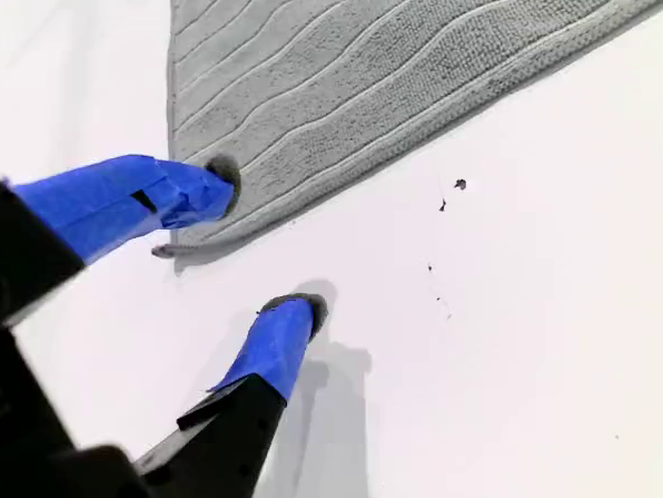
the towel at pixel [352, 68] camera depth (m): 0.182
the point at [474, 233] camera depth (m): 0.140
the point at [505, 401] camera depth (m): 0.123
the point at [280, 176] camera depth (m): 0.189
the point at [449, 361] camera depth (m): 0.134
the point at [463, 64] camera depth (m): 0.154
